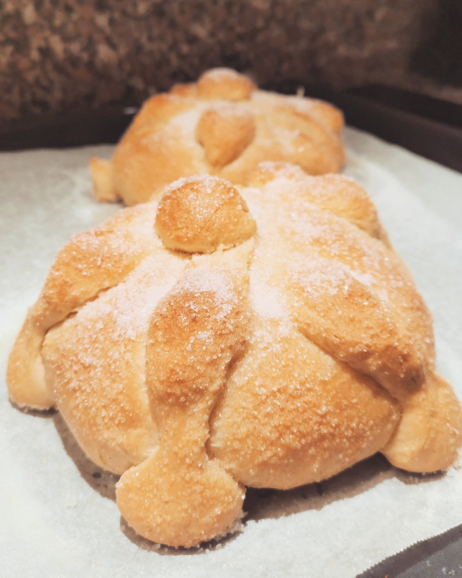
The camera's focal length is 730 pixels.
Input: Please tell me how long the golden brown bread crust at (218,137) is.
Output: 0.135 m
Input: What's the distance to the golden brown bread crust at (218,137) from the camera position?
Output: 0.366 m
